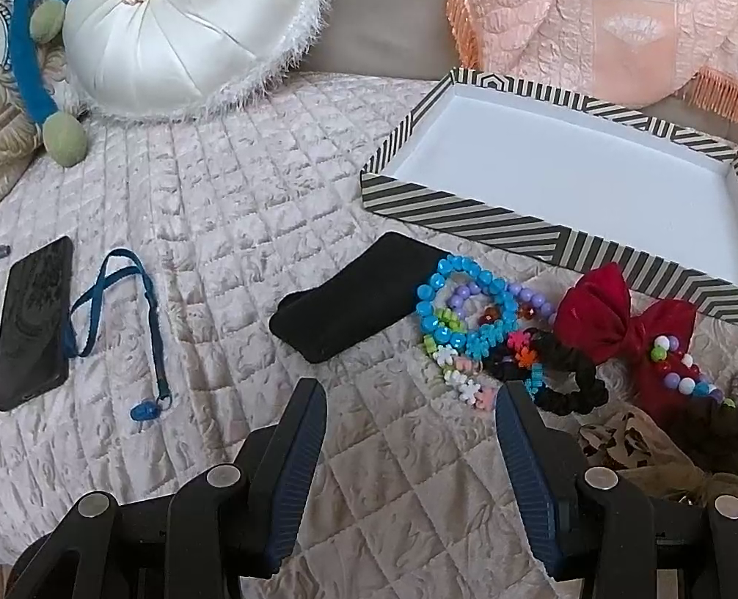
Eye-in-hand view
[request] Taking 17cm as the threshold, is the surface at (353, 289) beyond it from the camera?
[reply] Yes.
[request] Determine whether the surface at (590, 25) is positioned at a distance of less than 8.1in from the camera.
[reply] No.
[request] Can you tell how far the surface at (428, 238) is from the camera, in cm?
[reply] 32.0cm.
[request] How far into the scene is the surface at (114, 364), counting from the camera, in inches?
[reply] 10.3in.
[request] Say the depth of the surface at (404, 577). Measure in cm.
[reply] 18.1cm.
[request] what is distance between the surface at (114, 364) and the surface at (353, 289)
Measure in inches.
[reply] 6.5in.
